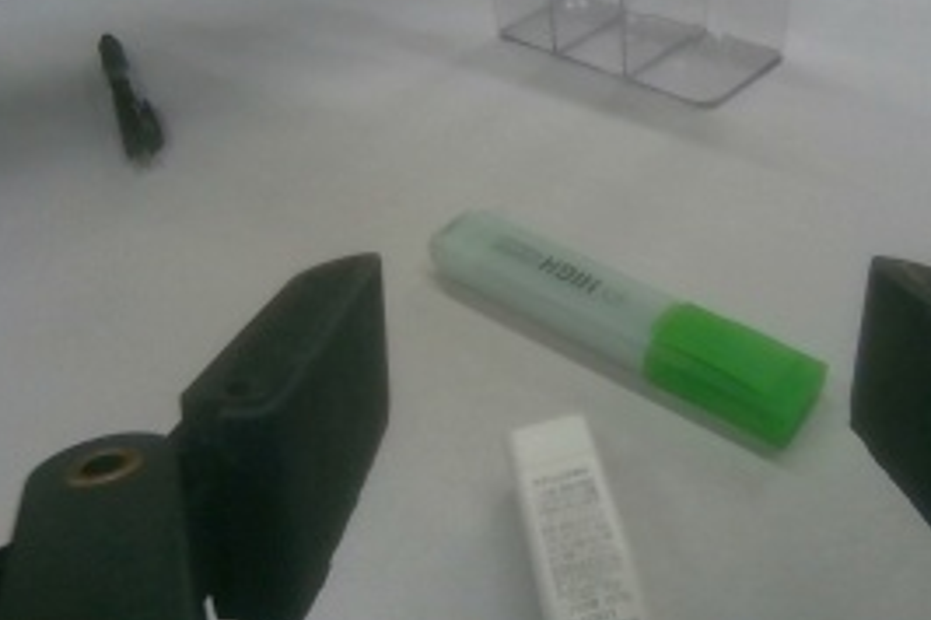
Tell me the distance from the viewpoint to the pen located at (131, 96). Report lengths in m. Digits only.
0.343
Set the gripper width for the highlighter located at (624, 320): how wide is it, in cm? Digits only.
2.2
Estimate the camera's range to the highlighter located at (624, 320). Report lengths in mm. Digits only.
200
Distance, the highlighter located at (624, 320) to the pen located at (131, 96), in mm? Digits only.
269
